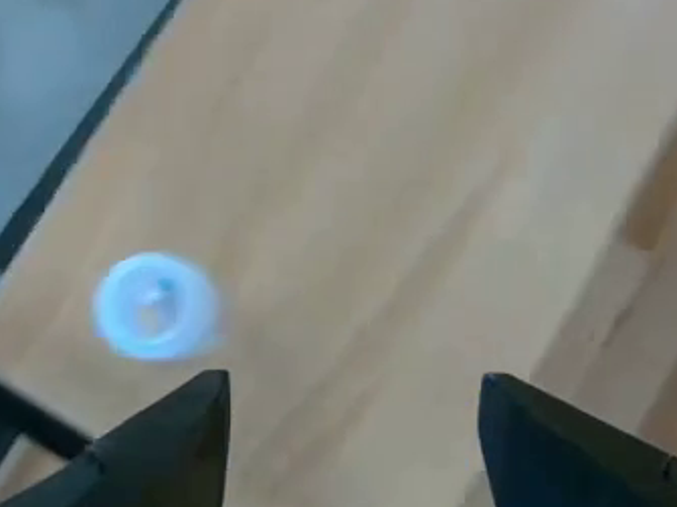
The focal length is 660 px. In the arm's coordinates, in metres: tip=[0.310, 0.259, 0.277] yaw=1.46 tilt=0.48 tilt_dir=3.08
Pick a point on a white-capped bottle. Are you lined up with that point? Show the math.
White-capped bottle: pixel (156, 306)
Spot straight below the gripper: (344, 389)
Error right in the picture ~ -0.060 m
Error up in the picture ~ 0.026 m
Picture right, in the arm's axes = (cos(yaw), sin(yaw)) = (cos(1.46), sin(1.46)) = (0.111, 0.994)
Picture up, in the arm's axes = (-sin(yaw), cos(yaw)) = (-0.994, 0.111)
Move = error right * picture right + error up * picture up = -0.060 * (0.111, 0.994) + 0.026 * (-0.994, 0.111) = (-0.033, -0.057) m
New position = tip + move = (0.310, 0.259) + (-0.033, -0.057) = (0.277, 0.202) m
Distance to move = sqrt((-0.033)**2 + (-0.057)**2) = 0.066 m
Lined up (within 0.02 m)? 0.066 >= 0.02, so no
